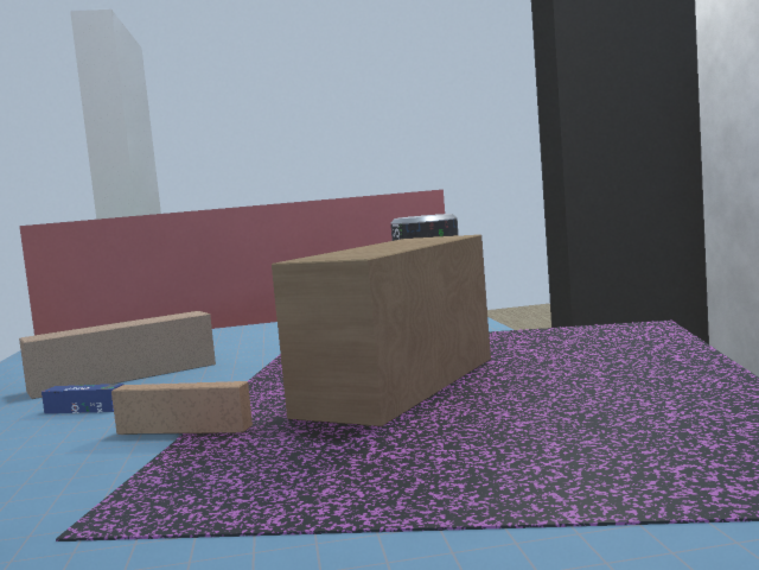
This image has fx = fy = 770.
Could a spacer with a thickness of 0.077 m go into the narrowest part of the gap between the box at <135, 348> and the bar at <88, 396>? no
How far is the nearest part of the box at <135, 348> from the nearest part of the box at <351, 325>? 0.190 m
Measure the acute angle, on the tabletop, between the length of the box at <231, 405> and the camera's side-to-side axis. 13°
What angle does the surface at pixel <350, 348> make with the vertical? 0°
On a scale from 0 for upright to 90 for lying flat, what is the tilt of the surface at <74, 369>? 0°
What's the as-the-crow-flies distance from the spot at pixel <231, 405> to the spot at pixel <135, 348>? 0.240 m
